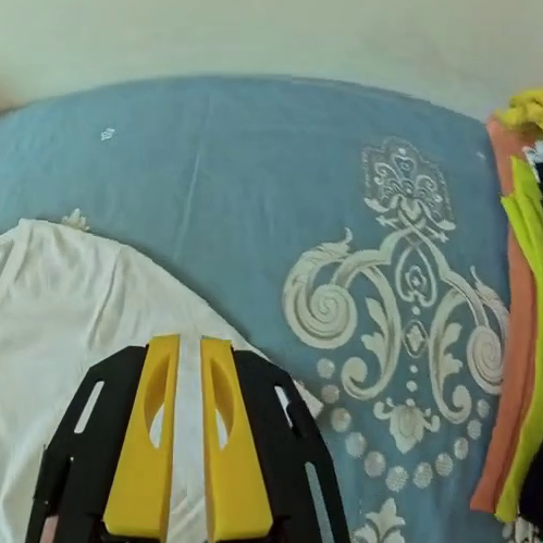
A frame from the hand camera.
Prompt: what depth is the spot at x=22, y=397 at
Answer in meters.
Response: 0.310 meters or so.

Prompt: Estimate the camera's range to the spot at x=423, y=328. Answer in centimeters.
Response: Close to 35.8 centimeters.

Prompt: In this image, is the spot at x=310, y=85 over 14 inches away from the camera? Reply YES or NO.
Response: YES

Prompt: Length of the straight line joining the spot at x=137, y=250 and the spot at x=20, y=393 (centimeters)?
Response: About 27.6 centimeters.

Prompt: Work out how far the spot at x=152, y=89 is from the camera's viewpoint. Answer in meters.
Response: The depth is 0.575 meters.

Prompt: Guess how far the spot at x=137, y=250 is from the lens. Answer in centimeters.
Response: It's 39.9 centimeters away.

